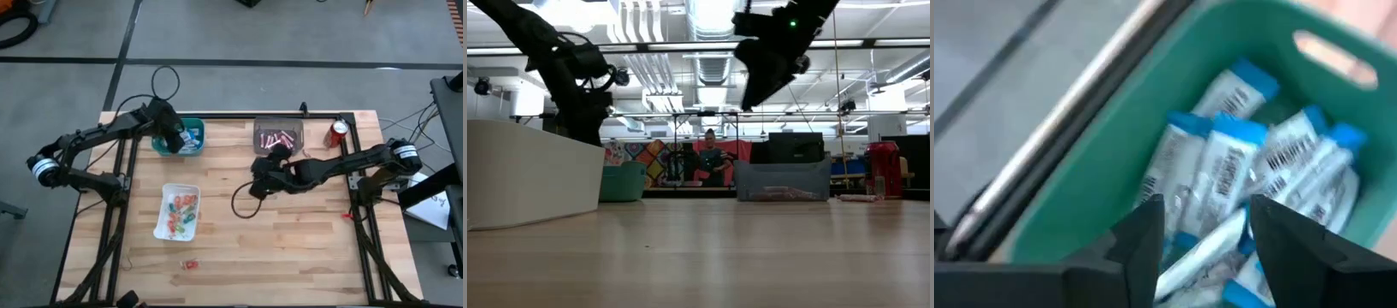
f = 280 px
Q: For alignment with the bin at [1387, 128], how much vertical motion in the tool frame does the gripper need?
A: 0.7 inches up
Q: Is the bin at [1387, 128] on the gripper's right or left side?
A: right
Q: how far do I still have to push forward to be even with the bin at [1387, 128]
A: about 2.0 inches
